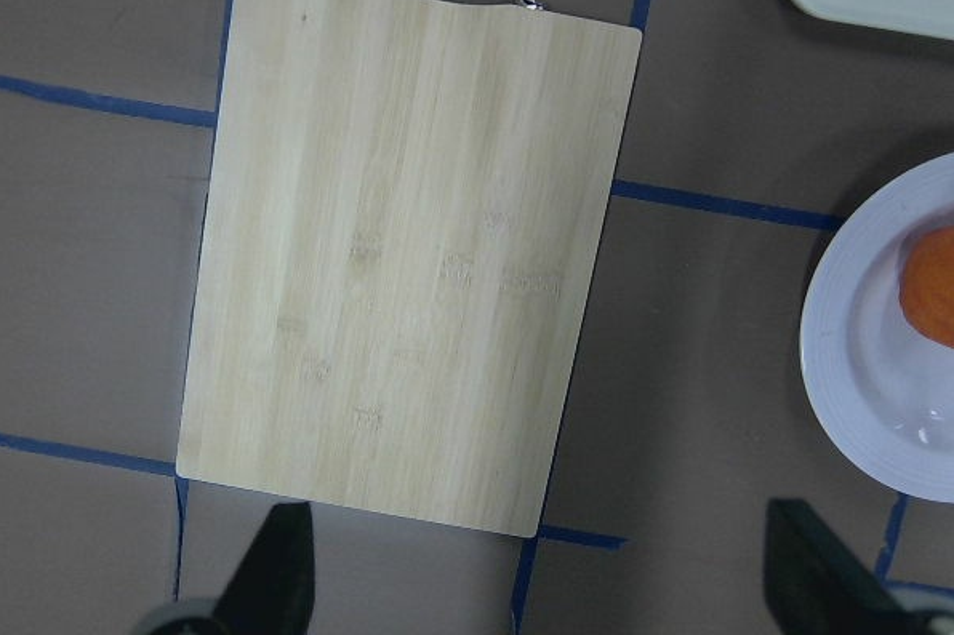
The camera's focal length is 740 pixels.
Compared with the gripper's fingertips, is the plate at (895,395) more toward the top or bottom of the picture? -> top
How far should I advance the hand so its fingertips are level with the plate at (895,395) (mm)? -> 310
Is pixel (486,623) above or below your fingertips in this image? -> below
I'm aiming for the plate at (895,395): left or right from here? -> right
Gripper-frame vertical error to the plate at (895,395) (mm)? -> down: 68
